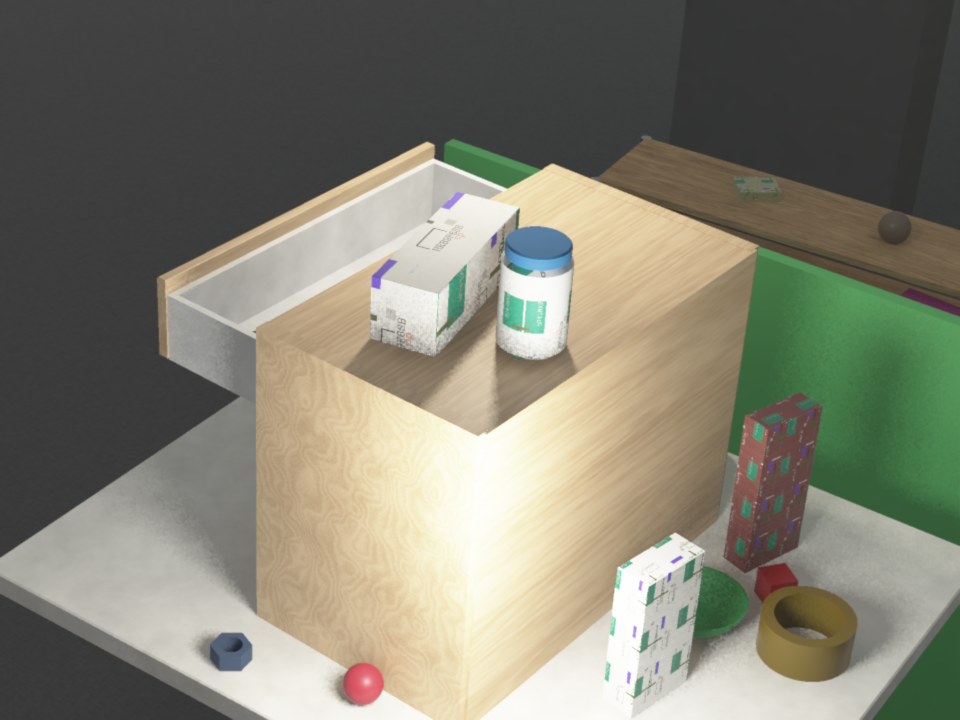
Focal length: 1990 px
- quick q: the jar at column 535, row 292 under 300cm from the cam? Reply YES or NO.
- YES.
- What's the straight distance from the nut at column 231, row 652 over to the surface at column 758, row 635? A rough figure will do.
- Approximately 56cm.
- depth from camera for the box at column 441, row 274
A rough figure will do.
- Approximately 193cm.
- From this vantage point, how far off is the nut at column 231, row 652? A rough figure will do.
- Approximately 208cm.
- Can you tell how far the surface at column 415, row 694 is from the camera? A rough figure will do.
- Approximately 204cm.
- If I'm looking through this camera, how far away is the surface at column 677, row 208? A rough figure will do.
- Approximately 350cm.
